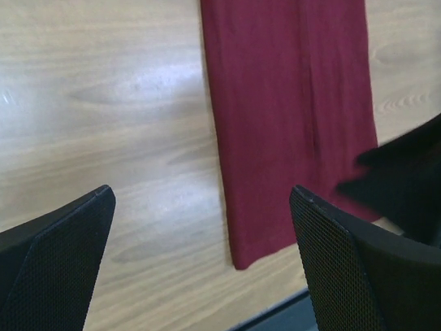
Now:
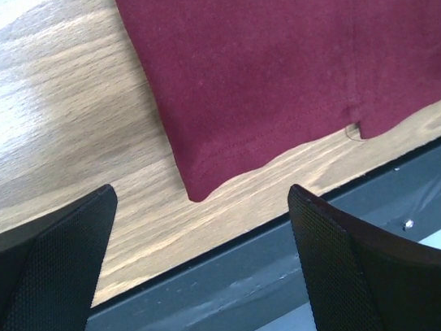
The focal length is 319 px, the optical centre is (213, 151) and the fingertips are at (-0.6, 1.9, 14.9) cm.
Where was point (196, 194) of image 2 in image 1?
[242, 262]
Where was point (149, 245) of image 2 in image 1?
[201, 311]
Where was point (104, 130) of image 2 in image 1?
[196, 218]
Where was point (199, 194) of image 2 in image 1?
[244, 263]
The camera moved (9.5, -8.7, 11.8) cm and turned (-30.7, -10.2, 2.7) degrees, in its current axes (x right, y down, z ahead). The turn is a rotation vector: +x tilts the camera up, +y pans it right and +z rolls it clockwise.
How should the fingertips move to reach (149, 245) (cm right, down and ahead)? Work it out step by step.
In image 1: (201, 311)
Lens distortion: small
Without the rotation = (201, 311) rotated by (30.7, 10.2, -2.7) degrees = (261, 128)
Disparity in y = 128 - 245 = -117 px
Pixels from centre = 128 - 151 = -23 px
Depth = (focal length × move down - pixels from centre × move ahead) / disparity = (319 × (-8.7) - (-23) × 11.8) / (-117) = (-2775.3 - (-271.4)) / (-117) = -2503.9 / (-117) = 21.4 cm
Right of the camera = (x - centre x) × depth / focal length = (149 - 213) × 21.4 / 319 = -4.3 cm
Down from the camera = (y - centre y) × depth / focal length = (245 - 151) × 21.4 / 319 = 6.3 cm
From the fingertips = (right, down, depth) - fingertips = (-4.3, 6.3, 21.4) - (-0.6, 1.9, 14.9) = (-3.7, 4.4, 6.5) cm
Between the fingers? no
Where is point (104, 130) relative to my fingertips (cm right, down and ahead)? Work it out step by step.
In image 1: (196, 218)
Lens distortion: small
Without the rotation = (196, 218) rotated by (30.7, 10.2, -2.7) degrees = (254, 41)
Disparity in x = 254 - 104 = 150 px
Pixels from centre = 254 - 213 = 41 px
Depth = (focal length × move right - pixels from centre × move ahead) / disparity = (319 × 9.5 - 41 × 11.8) / 150 = (3030.5 - 483.8) / 150 = 2546.7 / 150 = 17.0 cm
Right of the camera = (x - centre x) × depth / focal length = (104 - 213) × 17.0 / 319 = -5.8 cm
Down from the camera = (y - centre y) × depth / focal length = (130 - 151) × 17.0 / 319 = -1.1 cm
From the fingertips = (right, down, depth) - fingertips = (-5.8, -1.1, 17.0) - (-0.6, 1.9, 14.9) = (-5.2, -3.0, 2.1) cm
Between the fingers? no
